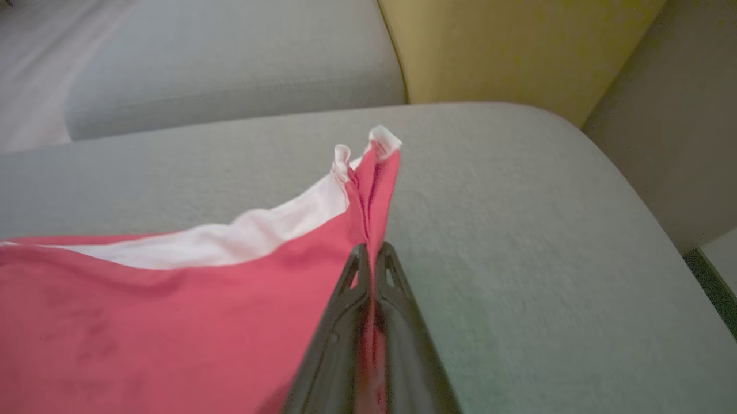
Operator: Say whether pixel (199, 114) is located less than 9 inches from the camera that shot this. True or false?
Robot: False
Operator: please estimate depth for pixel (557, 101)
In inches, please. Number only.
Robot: 15.6
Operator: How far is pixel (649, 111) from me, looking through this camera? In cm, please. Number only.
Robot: 40.1
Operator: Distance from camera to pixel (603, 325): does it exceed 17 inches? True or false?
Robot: False
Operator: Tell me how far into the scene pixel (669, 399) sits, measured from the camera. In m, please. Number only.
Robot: 0.163
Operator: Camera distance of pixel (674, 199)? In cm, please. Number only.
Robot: 38.7
